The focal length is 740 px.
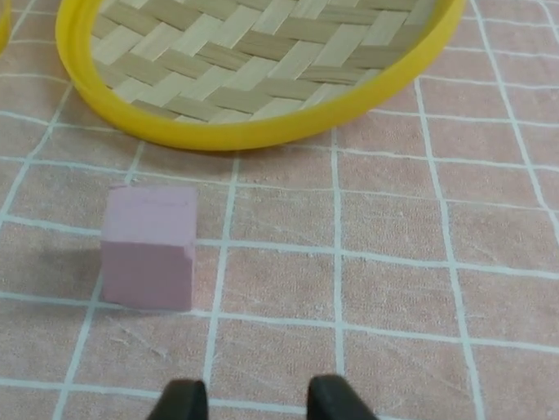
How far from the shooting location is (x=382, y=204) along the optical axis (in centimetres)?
34.2

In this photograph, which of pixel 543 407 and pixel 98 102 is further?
pixel 98 102

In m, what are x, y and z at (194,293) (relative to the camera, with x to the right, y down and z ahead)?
(-0.033, 0.033, 0.289)

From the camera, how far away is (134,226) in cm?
26.5

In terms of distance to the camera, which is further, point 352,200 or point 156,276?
point 352,200

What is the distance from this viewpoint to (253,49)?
16.12 inches

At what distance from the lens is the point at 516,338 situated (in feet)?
0.94

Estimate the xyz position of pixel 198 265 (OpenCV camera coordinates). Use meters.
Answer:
(-0.033, 0.023, 0.301)

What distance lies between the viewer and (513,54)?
0.47m

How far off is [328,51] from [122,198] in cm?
16.0

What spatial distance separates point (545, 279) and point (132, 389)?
0.573 feet

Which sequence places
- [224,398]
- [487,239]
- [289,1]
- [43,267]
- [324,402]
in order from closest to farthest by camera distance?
[324,402] < [224,398] < [43,267] < [487,239] < [289,1]

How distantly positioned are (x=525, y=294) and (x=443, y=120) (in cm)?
12.6

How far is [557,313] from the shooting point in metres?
0.30

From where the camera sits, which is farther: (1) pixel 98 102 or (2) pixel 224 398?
(1) pixel 98 102

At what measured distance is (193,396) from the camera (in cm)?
10.5

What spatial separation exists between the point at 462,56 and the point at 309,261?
212 millimetres

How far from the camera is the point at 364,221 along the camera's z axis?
1.088 ft

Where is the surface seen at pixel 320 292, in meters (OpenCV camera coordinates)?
(0.016, 0.033, 0.296)

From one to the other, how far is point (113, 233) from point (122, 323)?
0.04 meters

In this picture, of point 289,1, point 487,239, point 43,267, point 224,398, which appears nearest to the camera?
point 224,398

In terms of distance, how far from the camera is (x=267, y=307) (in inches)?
11.30

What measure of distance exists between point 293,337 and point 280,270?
0.04 m
